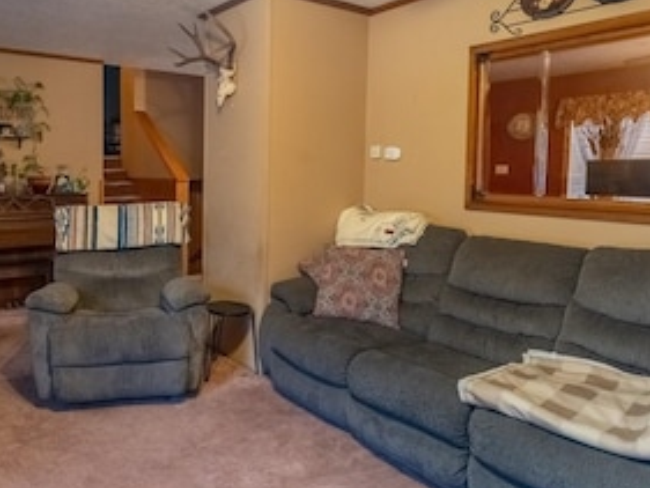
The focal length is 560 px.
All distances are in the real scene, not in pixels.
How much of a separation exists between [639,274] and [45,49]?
442 centimetres

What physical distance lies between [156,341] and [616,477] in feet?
6.27

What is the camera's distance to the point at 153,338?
279cm

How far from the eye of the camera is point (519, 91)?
3220 mm

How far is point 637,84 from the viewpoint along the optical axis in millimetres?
2865

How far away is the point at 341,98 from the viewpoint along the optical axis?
12.0 ft

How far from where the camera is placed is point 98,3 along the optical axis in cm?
318

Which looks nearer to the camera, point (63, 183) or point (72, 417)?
point (72, 417)

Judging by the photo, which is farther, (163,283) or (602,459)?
(163,283)

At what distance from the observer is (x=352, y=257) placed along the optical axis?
129 inches

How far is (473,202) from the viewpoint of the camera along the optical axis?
11.2 ft

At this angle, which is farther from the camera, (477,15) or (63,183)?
(63,183)

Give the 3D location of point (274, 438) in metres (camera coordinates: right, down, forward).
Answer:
(-0.28, 0.89, 2.68)

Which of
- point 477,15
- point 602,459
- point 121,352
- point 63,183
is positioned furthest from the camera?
point 63,183

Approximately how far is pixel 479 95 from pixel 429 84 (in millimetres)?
339

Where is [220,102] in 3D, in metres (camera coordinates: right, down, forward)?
(-0.71, -0.94, 3.54)

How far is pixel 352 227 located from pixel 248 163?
753mm

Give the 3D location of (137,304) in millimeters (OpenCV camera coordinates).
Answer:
(-1158, 361, 3232)

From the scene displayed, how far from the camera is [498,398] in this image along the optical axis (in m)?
2.15

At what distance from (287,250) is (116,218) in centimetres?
108

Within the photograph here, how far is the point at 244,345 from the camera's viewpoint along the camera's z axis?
357 centimetres

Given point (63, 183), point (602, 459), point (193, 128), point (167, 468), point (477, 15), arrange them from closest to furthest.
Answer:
point (602, 459) < point (167, 468) < point (477, 15) < point (63, 183) < point (193, 128)

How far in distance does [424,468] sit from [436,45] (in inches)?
91.8
